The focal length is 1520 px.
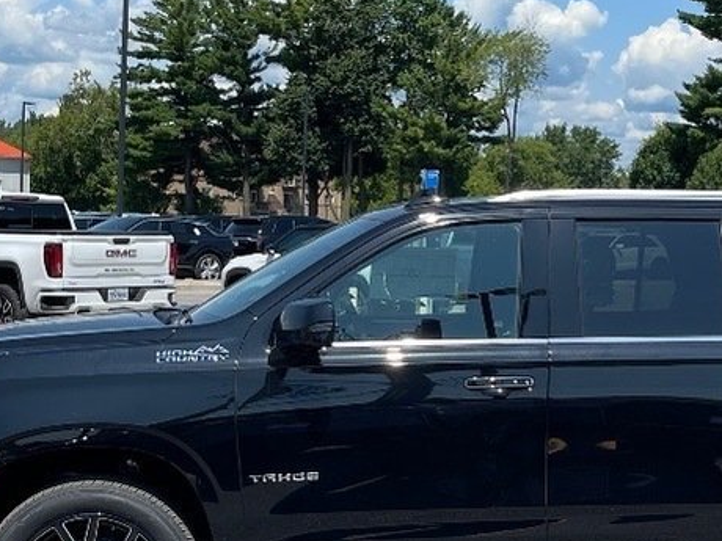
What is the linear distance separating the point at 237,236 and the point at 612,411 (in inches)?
1474

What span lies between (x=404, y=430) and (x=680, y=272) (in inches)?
49.0

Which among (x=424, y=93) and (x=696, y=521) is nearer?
(x=696, y=521)

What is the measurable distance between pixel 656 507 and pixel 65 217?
16210mm

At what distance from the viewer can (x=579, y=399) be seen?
5541 mm

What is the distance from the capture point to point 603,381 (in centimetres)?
556

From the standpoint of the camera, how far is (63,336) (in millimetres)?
5664

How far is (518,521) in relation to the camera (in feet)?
18.2

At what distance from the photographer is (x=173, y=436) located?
5.49m

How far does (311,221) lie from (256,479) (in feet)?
120

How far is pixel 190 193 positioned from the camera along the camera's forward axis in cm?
7825

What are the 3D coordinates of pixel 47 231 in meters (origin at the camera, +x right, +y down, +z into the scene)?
(-4.05, -0.51, 20.06)

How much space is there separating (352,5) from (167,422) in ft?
230

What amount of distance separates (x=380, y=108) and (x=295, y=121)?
4488 mm

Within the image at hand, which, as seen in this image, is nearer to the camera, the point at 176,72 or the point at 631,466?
the point at 631,466

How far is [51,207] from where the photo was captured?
808 inches

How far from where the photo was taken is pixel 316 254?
5.82 metres

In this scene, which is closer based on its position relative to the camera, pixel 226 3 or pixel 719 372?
pixel 719 372

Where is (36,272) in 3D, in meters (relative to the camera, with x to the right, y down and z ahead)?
(-3.98, 0.02, 19.06)

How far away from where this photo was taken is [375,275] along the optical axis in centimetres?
573

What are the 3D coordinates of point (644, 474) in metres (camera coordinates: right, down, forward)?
(1.04, 0.75, 5.56)
